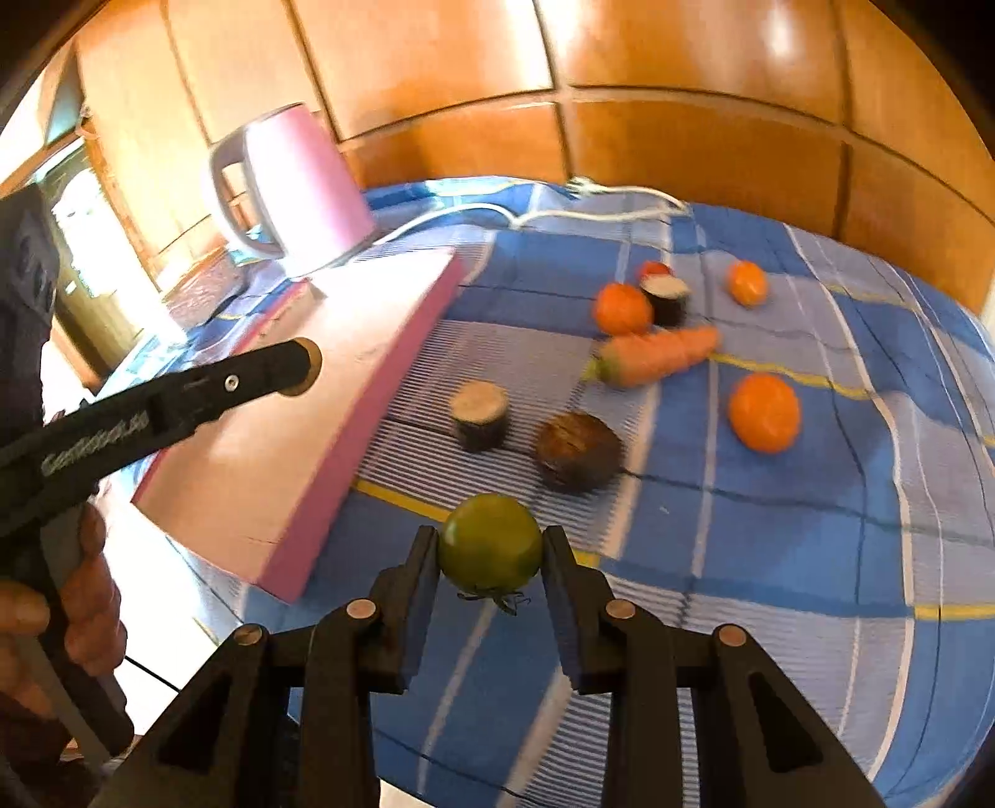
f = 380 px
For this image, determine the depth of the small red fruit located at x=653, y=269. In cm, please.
I'd say 25.1 centimeters.

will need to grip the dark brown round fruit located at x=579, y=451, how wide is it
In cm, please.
It's about 4.1 centimeters across.

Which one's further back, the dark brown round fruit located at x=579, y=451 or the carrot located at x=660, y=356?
I'd go with the carrot.

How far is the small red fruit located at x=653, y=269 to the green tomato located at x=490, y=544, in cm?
Approximately 24.8 centimeters.

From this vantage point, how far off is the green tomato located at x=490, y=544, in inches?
I'd say 4.0 inches.

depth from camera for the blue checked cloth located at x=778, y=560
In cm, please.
Maybe 12.2 centimeters.

